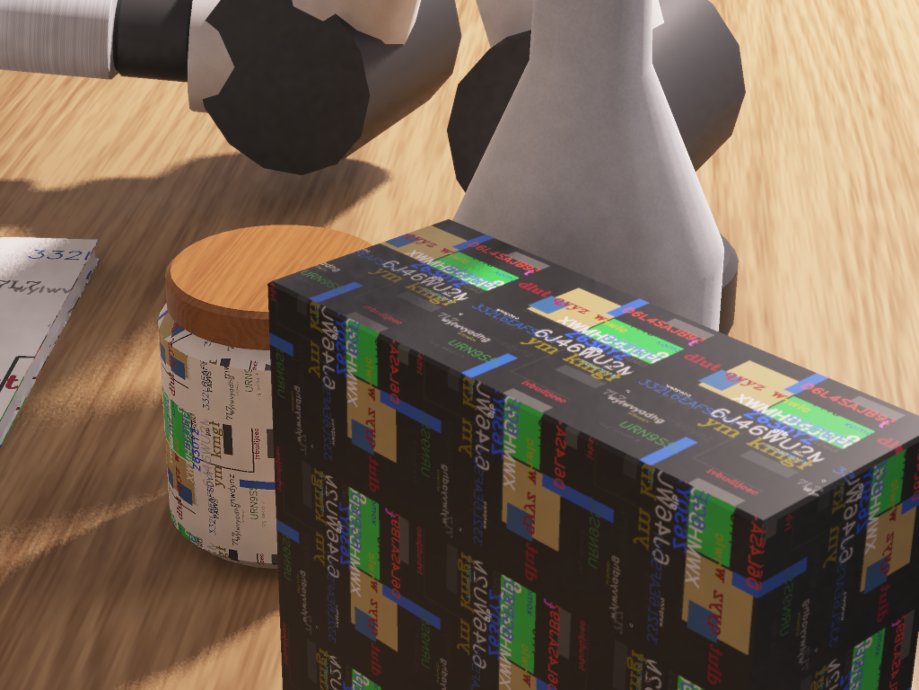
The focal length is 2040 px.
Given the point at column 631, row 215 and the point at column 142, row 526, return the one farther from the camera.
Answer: the point at column 142, row 526
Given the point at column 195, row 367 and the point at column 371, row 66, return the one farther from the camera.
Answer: the point at column 371, row 66
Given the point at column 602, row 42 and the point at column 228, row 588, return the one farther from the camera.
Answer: the point at column 228, row 588
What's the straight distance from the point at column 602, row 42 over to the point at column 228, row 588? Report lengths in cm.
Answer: approx. 30.3 centimeters
